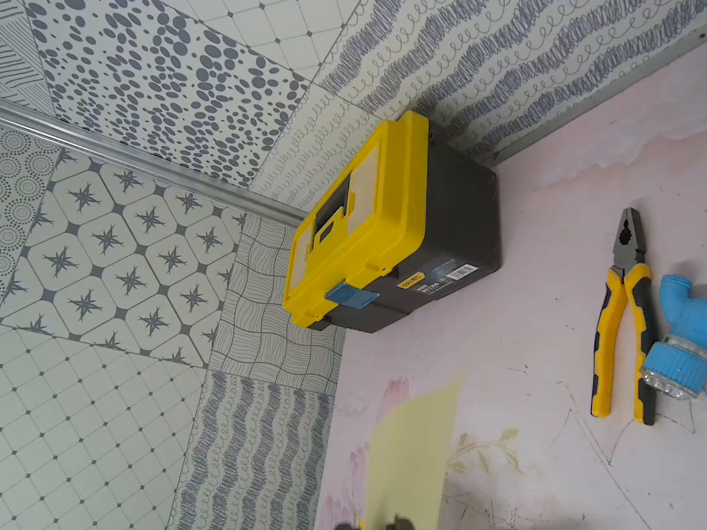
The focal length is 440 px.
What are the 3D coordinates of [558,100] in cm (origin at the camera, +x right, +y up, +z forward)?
(24.8, 18.3, 53.1)

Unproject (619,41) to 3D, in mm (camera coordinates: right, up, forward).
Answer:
(268, 208, 443)

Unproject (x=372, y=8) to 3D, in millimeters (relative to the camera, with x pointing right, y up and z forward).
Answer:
(21, 246, 468)

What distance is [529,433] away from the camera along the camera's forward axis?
43.1 cm

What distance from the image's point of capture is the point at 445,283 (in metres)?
0.582

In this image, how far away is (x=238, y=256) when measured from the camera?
919 millimetres

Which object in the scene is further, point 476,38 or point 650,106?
point 476,38

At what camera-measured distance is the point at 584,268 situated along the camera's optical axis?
43.2 cm

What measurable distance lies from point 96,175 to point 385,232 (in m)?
0.633

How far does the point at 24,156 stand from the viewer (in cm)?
79.0

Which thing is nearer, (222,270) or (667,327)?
(667,327)

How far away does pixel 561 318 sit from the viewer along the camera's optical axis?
1.436 feet

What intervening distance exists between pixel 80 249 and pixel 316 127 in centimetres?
47.8

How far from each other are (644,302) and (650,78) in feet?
0.714

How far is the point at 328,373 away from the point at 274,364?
0.402 feet

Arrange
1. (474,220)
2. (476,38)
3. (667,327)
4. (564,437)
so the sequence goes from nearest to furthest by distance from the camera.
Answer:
(667,327)
(564,437)
(476,38)
(474,220)

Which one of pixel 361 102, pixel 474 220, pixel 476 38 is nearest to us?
pixel 476 38

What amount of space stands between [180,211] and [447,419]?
871 millimetres

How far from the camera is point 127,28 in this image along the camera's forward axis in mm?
569

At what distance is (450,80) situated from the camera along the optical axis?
537 millimetres

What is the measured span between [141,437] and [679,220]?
33.01 inches

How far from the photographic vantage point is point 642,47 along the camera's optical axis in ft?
1.455

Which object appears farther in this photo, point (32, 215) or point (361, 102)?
point (32, 215)
